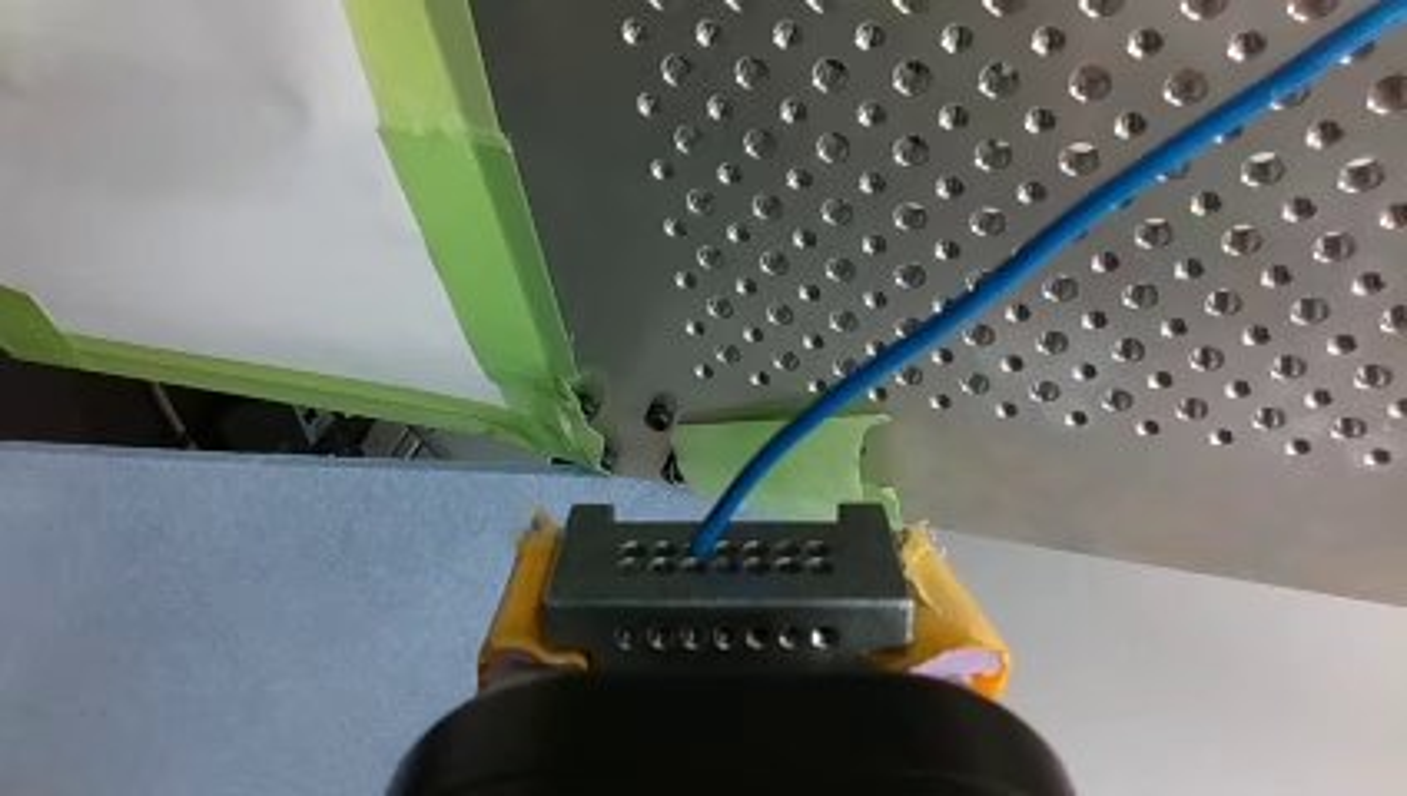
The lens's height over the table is 22 centimetres.
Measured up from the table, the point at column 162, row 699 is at 9 centimetres.
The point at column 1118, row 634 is 0 centimetres above the table.
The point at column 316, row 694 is 7 centimetres above the table.
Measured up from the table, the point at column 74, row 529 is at 6 centimetres.
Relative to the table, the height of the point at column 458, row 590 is 3 centimetres.
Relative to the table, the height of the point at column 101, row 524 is 6 centimetres.
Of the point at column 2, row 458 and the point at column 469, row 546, the point at column 2, row 458 is higher.
